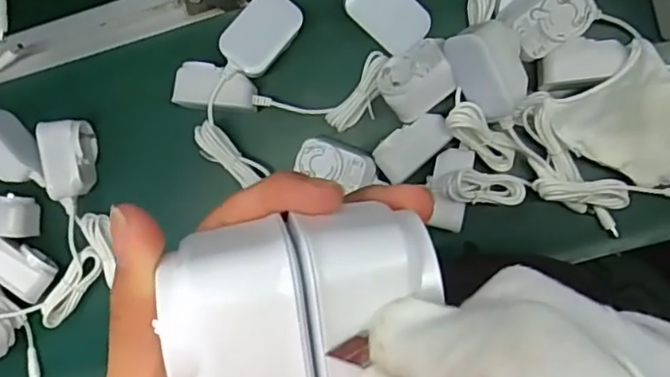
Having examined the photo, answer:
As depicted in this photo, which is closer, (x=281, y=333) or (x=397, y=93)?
(x=281, y=333)

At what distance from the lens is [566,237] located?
1.730 feet

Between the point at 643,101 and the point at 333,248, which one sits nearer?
the point at 333,248

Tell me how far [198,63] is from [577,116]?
0.320 meters

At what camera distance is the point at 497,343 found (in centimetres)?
12.7

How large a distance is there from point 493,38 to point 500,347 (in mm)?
369

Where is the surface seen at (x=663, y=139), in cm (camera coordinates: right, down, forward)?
(27.0, -4.0, 51.2)

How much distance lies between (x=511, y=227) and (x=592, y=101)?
0.119 meters

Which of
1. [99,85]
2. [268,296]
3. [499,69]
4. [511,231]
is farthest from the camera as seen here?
[99,85]

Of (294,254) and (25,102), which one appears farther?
(25,102)

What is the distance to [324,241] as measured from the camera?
0.159 m

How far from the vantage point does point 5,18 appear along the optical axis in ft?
1.899

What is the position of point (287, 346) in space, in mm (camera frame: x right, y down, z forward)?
(-12, 39, 155)

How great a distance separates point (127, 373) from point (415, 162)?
37.3 centimetres

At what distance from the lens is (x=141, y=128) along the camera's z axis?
563 mm

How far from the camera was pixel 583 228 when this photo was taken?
53.3 cm

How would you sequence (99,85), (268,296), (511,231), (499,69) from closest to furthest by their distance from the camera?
(268,296)
(499,69)
(511,231)
(99,85)

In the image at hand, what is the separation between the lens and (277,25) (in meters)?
0.519

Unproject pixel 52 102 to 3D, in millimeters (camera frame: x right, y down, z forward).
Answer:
(-264, -80, 581)

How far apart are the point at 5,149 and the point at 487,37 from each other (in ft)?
1.385

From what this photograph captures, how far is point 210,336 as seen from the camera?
153 millimetres

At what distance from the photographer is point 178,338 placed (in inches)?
5.98

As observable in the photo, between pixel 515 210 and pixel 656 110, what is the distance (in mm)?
139
